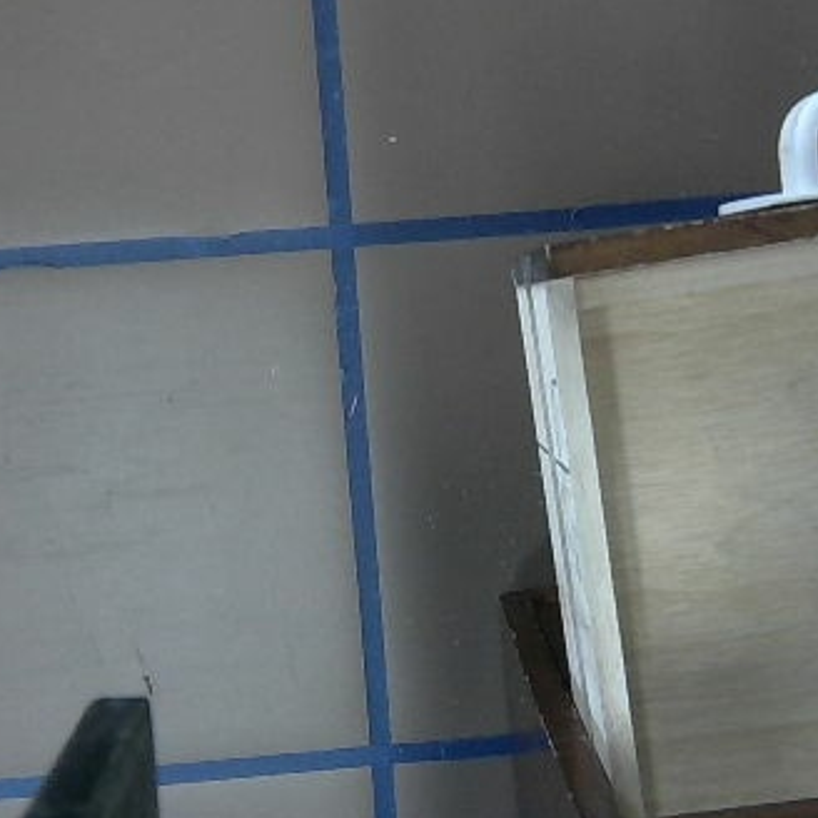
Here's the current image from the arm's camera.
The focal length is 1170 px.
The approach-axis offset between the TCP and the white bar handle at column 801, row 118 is 206 millimetres.
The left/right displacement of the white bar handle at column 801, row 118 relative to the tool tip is 96 millimetres to the right.
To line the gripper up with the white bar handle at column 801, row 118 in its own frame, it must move 89 millimetres up.
